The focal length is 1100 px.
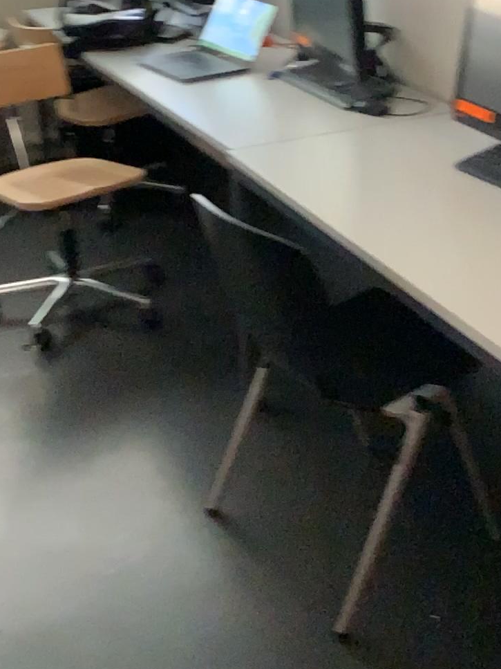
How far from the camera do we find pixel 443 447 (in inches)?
109

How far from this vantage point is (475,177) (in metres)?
2.47

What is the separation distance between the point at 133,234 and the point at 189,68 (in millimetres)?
873

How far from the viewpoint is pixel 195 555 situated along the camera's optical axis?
2.50 metres

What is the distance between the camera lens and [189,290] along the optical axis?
3.69 meters

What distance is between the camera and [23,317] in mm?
3577

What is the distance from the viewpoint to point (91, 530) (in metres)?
2.61

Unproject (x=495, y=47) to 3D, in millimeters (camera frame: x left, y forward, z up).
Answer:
(-547, 2388, 638)

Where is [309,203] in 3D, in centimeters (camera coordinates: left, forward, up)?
(-13, 238, 28)

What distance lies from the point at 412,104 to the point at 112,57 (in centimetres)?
110

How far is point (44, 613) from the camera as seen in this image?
2.37 meters

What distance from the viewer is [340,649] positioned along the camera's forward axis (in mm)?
2229

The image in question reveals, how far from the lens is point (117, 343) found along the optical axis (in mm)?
3421

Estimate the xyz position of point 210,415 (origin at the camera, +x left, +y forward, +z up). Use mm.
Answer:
(105, 3033, -215)
